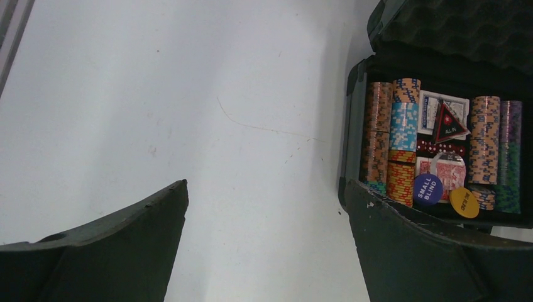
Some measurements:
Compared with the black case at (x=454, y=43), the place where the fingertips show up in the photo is lower.
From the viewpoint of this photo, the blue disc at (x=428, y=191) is 38.6 centimetres away.
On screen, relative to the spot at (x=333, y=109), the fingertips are lower.
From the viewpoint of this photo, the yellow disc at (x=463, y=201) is 39.8 centimetres away.
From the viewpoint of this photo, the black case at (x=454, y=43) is 35.9 centimetres away.
